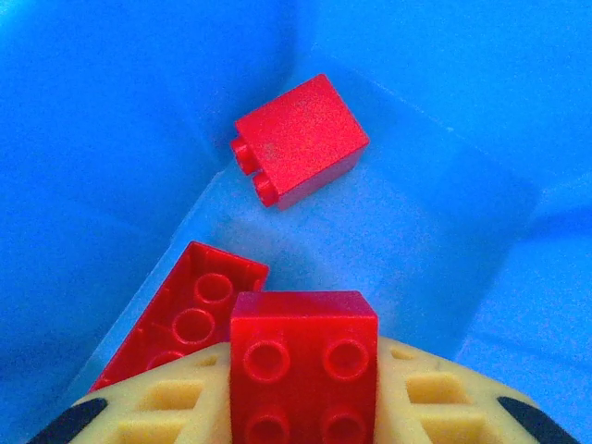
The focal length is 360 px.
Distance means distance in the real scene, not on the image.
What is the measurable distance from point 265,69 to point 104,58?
78mm

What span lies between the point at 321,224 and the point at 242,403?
3.75 inches

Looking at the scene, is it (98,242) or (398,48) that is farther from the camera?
(398,48)

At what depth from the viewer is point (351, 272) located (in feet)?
0.512

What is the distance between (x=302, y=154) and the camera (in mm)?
133

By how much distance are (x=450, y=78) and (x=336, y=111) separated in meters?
0.051

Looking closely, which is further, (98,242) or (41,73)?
(98,242)

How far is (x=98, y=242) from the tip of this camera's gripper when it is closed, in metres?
0.067

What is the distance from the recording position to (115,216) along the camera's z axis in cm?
10.6

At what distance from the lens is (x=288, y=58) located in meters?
0.153

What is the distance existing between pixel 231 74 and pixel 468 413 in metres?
0.113

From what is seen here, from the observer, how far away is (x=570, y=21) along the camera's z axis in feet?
0.338

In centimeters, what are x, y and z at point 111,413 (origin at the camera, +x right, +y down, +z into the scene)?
(-3.1, 3.2, 5.9)

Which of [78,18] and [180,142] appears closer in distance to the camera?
[78,18]

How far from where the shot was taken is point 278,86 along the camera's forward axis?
0.527 ft

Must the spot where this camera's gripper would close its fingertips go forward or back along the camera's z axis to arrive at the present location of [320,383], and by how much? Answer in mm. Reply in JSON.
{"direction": "back", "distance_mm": 19}

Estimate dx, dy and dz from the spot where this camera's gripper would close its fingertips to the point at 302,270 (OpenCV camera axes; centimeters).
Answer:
(0.1, -1.5, 6.2)

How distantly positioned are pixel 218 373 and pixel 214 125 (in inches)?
3.44

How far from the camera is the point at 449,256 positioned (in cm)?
15.9

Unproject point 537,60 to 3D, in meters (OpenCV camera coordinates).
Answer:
(0.080, -0.054, 0.118)

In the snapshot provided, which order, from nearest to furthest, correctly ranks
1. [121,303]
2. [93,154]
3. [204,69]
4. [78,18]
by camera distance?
[78,18]
[93,154]
[204,69]
[121,303]

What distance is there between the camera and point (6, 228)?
2.87 inches

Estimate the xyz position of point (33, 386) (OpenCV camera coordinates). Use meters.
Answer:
(-0.086, 0.053, 0.117)

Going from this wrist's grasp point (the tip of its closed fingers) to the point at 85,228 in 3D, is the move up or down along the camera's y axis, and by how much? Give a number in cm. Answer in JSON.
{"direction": "up", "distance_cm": 3.4}

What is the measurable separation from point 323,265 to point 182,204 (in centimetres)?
6.3

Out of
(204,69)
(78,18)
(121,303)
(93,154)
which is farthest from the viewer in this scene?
(121,303)

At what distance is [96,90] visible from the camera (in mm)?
74
